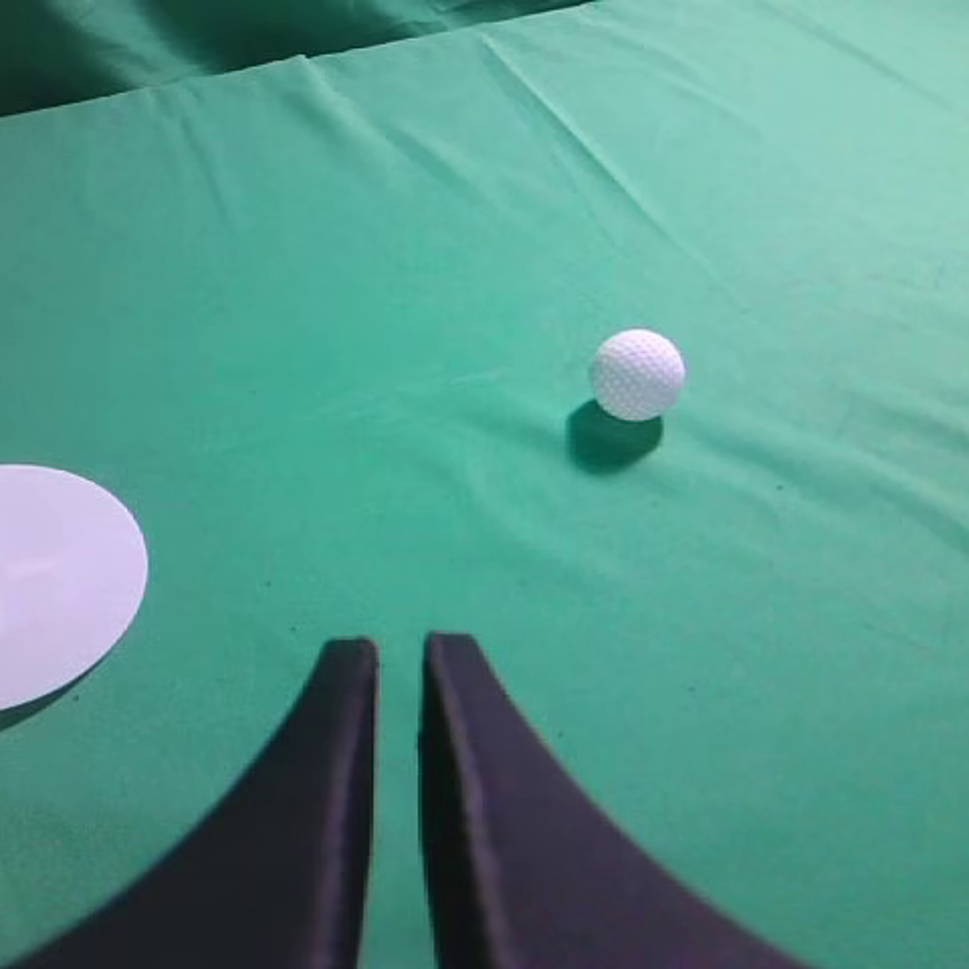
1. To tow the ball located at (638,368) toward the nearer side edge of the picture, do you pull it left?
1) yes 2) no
2)
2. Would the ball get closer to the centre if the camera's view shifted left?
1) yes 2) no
2)
